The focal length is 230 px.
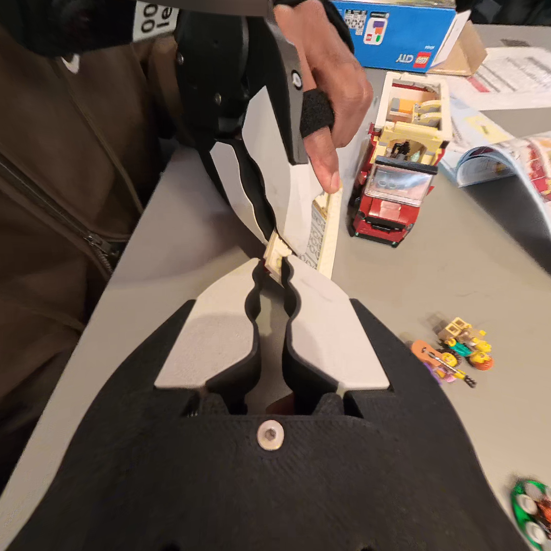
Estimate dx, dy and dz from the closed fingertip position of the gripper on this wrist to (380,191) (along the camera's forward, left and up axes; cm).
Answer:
(5.4, -9.1, 6.4)

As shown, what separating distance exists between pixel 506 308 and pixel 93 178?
1.163ft

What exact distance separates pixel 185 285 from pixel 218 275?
29 mm

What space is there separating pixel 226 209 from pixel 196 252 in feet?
0.195

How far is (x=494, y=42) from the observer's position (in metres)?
0.471

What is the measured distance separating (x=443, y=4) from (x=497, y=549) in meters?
0.571

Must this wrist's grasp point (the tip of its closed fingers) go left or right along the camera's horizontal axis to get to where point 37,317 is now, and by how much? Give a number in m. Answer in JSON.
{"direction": "left", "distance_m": 0.154}

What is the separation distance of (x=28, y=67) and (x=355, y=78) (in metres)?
0.190

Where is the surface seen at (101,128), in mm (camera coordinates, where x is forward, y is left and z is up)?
(188, 142, 119)

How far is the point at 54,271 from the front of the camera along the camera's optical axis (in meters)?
0.159

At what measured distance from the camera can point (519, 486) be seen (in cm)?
13.6

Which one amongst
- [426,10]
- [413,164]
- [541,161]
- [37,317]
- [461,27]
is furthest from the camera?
[461,27]

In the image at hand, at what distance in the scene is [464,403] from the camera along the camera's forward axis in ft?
0.520

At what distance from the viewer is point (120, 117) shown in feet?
0.684

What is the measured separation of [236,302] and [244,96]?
11.3 cm

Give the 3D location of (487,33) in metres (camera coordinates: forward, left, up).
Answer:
(0.499, -0.458, 0.523)

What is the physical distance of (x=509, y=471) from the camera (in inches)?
5.54

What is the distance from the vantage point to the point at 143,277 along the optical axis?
20.2cm

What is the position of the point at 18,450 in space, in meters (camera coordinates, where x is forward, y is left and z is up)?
(0.156, 0.173, -0.118)

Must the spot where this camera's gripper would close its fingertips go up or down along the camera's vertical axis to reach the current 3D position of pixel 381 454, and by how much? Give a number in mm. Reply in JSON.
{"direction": "down", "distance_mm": 45}

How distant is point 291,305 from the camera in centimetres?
10.5

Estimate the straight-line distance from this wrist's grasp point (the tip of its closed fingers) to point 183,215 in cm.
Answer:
14.2

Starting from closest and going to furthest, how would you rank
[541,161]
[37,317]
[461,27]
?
[37,317]
[541,161]
[461,27]

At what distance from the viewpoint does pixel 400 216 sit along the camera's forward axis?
0.195 m

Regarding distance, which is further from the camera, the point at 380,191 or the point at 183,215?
the point at 183,215

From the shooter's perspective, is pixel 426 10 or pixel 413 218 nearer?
pixel 413 218

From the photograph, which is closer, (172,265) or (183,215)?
(172,265)
